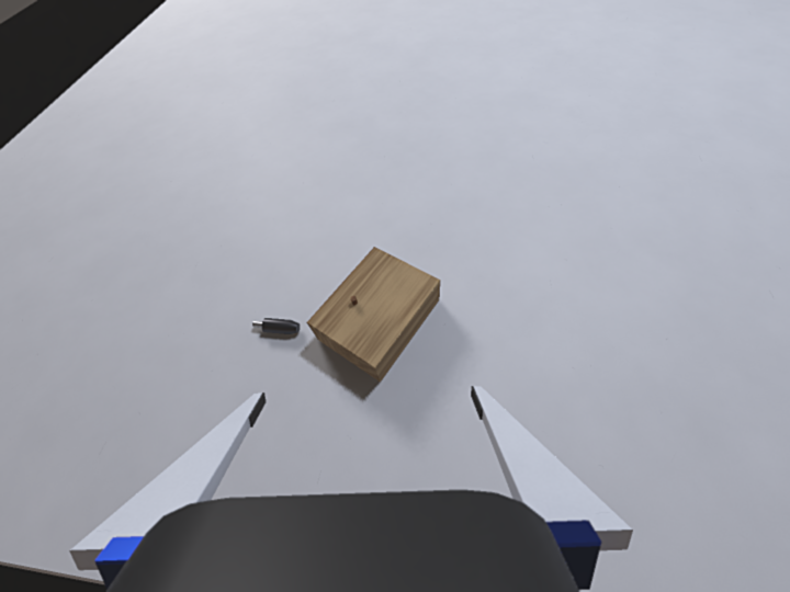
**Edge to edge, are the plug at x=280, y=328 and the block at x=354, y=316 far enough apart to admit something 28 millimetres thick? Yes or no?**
No

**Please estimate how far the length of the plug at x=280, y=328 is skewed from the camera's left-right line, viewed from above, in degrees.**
8°

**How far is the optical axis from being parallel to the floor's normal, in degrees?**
32°

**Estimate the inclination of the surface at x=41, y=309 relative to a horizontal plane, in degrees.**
0°

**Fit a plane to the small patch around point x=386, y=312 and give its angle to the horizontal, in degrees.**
0°

